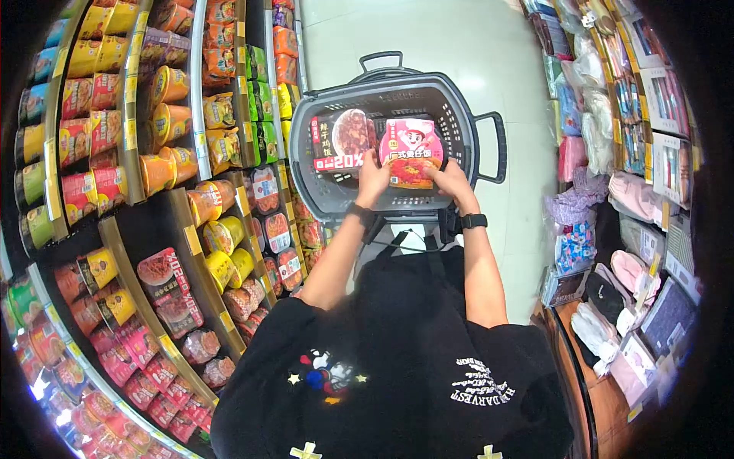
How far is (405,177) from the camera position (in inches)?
22.78

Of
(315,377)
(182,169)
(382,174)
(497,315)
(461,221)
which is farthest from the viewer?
(182,169)

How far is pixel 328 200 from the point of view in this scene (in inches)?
28.88

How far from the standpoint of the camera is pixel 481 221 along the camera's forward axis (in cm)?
39.7

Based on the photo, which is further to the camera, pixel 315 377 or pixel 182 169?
pixel 182 169

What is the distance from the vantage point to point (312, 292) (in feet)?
1.246

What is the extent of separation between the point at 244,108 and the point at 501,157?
0.928m

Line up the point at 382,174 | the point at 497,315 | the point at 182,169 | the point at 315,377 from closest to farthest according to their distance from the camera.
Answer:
the point at 315,377, the point at 497,315, the point at 382,174, the point at 182,169

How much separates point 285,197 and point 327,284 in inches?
31.93

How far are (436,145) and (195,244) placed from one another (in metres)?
0.745

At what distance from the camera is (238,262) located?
817 millimetres

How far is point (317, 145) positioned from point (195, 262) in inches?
21.18

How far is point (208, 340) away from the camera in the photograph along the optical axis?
0.735 metres

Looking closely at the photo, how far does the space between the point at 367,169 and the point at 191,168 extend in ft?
1.790

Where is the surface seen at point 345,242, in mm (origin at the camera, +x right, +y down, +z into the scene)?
(-11, 33, 430)

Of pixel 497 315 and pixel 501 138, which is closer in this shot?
pixel 497 315

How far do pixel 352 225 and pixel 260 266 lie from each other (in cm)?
65.1

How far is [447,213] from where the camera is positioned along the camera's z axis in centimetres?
43.2

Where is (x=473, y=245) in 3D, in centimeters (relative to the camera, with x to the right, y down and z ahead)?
(22.1, 3.8, 38.0)

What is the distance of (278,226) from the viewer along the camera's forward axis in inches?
43.84

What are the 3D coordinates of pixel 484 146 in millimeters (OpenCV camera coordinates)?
(313, -184, 468)

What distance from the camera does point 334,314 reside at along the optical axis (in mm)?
324

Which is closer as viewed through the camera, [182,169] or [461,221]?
[461,221]
